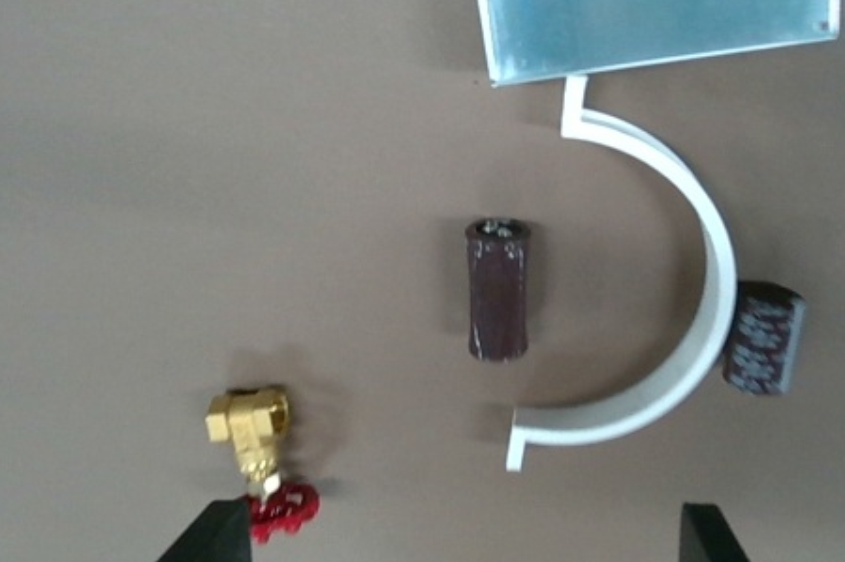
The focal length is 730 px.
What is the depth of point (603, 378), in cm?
37.4
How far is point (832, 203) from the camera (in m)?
0.333
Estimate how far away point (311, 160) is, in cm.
33.2
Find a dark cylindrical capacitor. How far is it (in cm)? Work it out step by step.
Position in the image: (770, 311)
Opposite edges: (751, 394), (775, 283)
Span in pixels = √((775 − 751)² + (394 − 283)²) = 114 px
Actual span ≈ 5.3 cm
Distance = focal length × actual span ÷ span in pixels = 730 × 5.3 ÷ 114 = 33.9 cm
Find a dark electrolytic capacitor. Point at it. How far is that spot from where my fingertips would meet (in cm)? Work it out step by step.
Where the fingertips would meet: at (464, 542), depth ≈ 16.4 cm
Dark electrolytic capacitor: at (497, 241), depth ≈ 31.9 cm
Ahead = object depth − fingertip depth = 31.9 − 16.4 = 15.5 cm
Right of the fingertips ≈ 0.5 cm
Down from the fingertips ≈ -7.4 cm
Total distance = √(ahead² + right² + down²) = √(15.5² + 0.5² + (-7.4)²) = 17.2 cm
